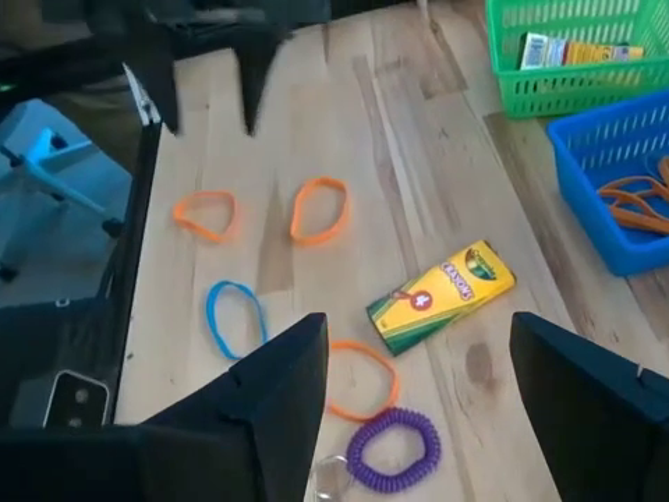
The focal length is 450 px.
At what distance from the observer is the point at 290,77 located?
0.499 meters

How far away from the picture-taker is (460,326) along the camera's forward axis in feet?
0.969

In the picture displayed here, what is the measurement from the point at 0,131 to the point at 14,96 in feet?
3.294

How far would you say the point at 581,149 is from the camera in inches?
12.28

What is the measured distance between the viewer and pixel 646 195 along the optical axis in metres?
0.304

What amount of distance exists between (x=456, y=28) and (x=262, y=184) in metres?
0.274

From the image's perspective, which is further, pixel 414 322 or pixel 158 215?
pixel 158 215

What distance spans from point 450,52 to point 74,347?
0.422 meters

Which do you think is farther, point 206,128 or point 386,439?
point 206,128

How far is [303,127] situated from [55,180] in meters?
1.577

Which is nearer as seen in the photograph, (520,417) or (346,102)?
(520,417)

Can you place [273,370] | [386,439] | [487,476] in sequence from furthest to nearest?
[386,439] > [487,476] > [273,370]

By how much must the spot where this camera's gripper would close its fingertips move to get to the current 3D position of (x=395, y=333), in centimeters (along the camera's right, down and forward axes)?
(1.7, 3.6, 18.6)

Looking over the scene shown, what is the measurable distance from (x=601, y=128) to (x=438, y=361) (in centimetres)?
20.0

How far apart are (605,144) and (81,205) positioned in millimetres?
1754

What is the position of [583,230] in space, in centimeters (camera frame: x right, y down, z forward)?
(18.1, -1.5, 30.9)

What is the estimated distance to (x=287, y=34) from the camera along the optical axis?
0.314 m

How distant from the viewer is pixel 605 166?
1.063 ft

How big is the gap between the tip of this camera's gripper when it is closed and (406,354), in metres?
0.196

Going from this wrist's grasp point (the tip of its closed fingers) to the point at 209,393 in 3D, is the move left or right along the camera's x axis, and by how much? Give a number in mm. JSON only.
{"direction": "left", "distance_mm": 41}

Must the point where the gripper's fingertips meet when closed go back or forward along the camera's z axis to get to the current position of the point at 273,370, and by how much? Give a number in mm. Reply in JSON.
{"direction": "back", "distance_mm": 32}

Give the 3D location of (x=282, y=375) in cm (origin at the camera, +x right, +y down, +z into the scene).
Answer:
(-0.8, 2.0, 7.2)

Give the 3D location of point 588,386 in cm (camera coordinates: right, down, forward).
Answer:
(4.1, 2.2, 6.8)

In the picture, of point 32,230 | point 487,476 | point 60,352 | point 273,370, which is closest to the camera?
point 273,370

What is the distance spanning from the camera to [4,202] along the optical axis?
6.230ft

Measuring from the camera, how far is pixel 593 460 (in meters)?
0.068

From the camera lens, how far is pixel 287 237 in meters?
0.375
